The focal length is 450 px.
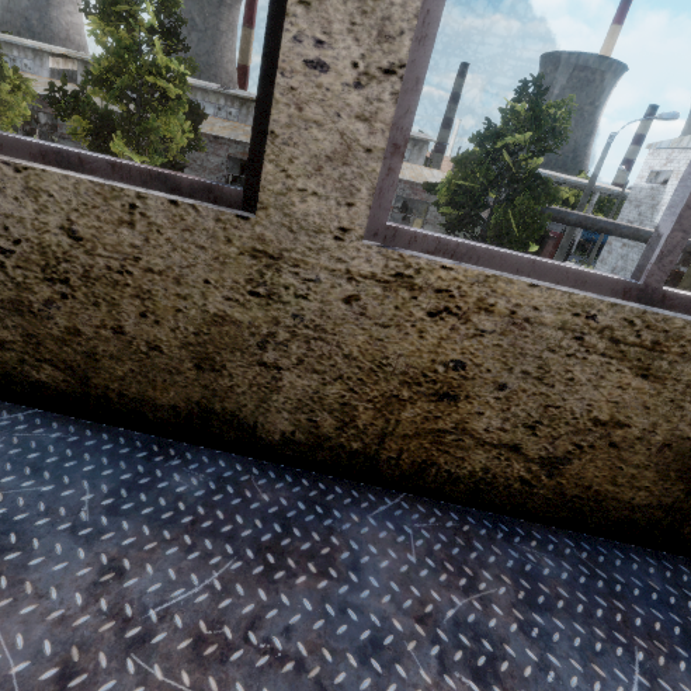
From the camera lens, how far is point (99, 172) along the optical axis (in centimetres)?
143

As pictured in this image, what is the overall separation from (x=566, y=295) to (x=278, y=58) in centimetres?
113

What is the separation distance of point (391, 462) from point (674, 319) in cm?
105

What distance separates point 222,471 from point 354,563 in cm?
58

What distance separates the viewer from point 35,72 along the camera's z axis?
39627 mm

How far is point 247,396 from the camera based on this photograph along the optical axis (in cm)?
166

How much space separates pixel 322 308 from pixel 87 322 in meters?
0.84

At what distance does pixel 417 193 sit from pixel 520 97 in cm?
582

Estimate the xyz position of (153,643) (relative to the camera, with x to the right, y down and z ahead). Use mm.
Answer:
(-468, 726, 1061)

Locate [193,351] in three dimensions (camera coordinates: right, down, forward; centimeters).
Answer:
(-55, 2, 159)

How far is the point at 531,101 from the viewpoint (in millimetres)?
16654

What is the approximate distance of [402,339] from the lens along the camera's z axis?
5.08ft

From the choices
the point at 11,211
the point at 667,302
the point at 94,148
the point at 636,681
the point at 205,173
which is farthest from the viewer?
the point at 205,173

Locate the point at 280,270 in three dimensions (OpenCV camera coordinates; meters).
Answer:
(-0.22, -0.25, 1.47)

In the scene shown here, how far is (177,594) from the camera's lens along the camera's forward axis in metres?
1.19

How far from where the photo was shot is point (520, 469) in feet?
5.70

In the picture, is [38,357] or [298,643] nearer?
[298,643]

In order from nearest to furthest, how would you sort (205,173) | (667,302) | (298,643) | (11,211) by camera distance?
(298,643)
(11,211)
(667,302)
(205,173)

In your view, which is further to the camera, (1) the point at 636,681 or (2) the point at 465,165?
(2) the point at 465,165

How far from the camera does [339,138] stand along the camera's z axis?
4.30 ft

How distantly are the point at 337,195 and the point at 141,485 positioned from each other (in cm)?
116

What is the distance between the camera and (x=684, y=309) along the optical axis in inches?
61.1
